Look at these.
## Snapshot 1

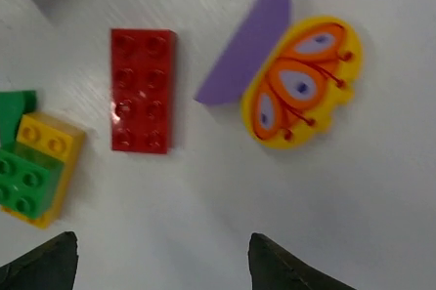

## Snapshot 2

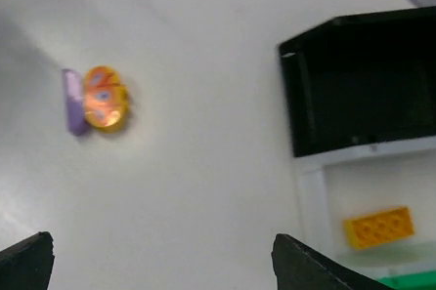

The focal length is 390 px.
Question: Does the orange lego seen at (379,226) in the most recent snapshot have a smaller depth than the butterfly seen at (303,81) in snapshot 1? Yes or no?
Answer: no

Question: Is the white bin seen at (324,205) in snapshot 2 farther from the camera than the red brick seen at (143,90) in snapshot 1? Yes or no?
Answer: yes

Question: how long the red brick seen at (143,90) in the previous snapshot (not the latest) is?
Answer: 6.2 centimetres

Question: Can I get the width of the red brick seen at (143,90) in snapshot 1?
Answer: 3.3 centimetres

